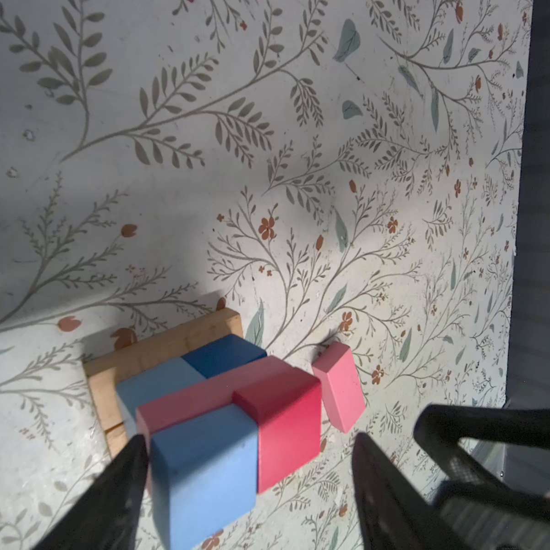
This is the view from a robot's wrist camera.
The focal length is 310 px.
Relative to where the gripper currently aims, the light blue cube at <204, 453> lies 12 mm to the left and 6 mm up.
